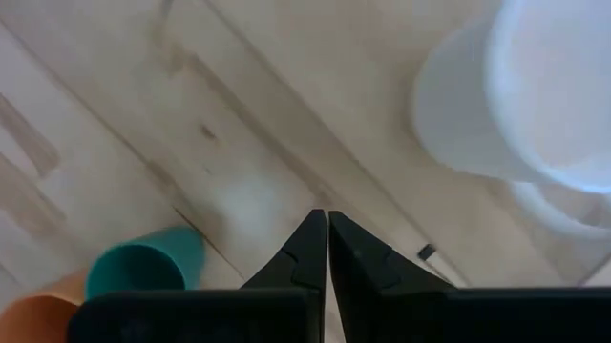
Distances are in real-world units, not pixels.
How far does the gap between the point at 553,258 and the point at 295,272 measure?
1.397 ft

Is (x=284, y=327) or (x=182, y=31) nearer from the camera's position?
(x=284, y=327)

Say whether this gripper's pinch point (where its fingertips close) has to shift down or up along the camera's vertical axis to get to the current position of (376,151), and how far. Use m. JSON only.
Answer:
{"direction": "up", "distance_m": 0.039}

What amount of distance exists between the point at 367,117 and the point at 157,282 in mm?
281

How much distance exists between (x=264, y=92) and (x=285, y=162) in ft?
0.259

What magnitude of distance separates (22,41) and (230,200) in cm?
27.4

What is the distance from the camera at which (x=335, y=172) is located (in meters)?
0.345

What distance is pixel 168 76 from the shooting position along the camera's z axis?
0.333 m

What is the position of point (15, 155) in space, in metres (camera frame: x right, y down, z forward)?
(-0.309, -0.015, 0.330)

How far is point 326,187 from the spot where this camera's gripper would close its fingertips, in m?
0.237

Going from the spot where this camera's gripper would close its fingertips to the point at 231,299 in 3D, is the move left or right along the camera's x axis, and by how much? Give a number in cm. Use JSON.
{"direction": "left", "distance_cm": 1.9}

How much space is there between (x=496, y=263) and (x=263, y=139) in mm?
303

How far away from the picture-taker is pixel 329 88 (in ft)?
1.117

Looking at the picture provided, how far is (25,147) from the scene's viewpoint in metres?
0.330

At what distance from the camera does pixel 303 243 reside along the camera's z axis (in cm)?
7.8

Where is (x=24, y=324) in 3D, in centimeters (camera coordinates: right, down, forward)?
(-23.4, 12.9, 25.8)

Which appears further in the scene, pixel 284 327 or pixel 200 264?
pixel 200 264

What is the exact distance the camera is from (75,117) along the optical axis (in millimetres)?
331

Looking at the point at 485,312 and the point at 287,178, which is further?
the point at 287,178

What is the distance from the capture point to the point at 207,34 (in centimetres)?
33.2

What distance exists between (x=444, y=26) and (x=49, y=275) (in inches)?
20.30

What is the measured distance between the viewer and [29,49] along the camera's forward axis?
0.325m

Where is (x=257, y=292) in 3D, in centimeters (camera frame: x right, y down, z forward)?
(-0.6, 1.5, 3.7)

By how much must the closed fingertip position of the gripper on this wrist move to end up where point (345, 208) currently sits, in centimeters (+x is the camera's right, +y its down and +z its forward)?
(3.5, 2.4, 23.8)

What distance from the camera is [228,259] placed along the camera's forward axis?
345 mm
